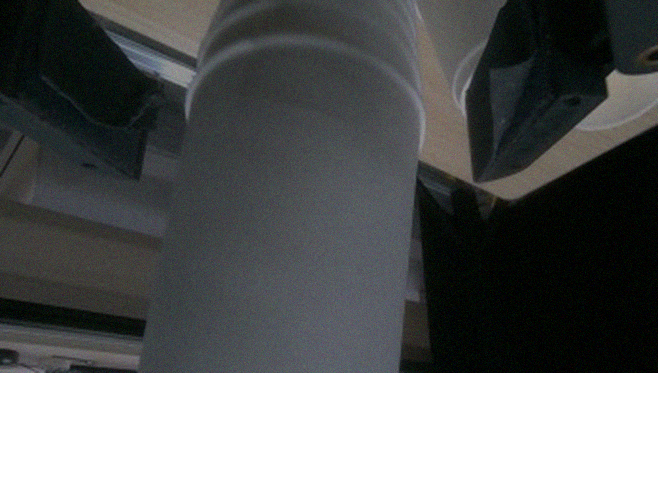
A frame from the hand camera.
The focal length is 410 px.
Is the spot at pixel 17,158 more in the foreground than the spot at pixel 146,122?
No.

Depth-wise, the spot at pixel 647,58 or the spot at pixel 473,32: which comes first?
The spot at pixel 647,58.

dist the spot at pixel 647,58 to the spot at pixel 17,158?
176.3 cm.

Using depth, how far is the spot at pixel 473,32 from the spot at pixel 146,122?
17.4 cm.

